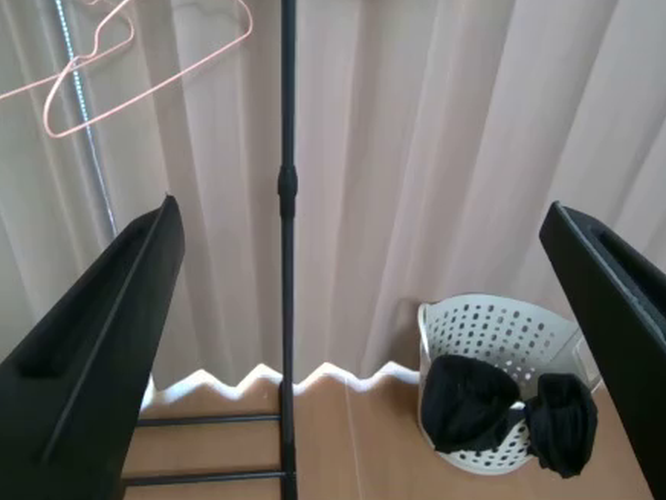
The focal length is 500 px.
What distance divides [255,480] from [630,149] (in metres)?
1.166

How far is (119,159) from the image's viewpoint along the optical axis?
968 mm

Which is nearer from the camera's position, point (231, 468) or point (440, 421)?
point (440, 421)

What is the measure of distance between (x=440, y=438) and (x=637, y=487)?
0.668m

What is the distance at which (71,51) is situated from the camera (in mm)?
823

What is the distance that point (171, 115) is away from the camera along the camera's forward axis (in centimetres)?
95.1

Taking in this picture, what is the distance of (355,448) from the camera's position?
1.342 metres

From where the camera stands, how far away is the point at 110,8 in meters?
0.807

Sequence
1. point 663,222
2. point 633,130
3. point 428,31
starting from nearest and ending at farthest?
1. point 428,31
2. point 633,130
3. point 663,222

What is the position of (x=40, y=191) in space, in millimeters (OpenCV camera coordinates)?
(-616, -122, 1026)

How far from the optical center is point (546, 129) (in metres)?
1.010

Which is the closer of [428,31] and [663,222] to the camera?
[428,31]

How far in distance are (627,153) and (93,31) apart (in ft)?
3.529

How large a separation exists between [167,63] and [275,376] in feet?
3.129

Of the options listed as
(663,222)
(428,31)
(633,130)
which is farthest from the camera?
(663,222)

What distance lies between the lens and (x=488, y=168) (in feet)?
3.502

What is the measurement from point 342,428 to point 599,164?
935mm

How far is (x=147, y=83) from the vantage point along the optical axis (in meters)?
0.918

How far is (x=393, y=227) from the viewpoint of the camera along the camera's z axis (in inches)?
44.50

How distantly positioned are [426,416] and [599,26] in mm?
838

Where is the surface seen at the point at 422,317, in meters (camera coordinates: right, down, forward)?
(0.215, 0.162, 1.204)

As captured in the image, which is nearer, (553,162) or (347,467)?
(553,162)

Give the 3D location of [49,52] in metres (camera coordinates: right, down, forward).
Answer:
(-0.478, -0.332, 0.817)
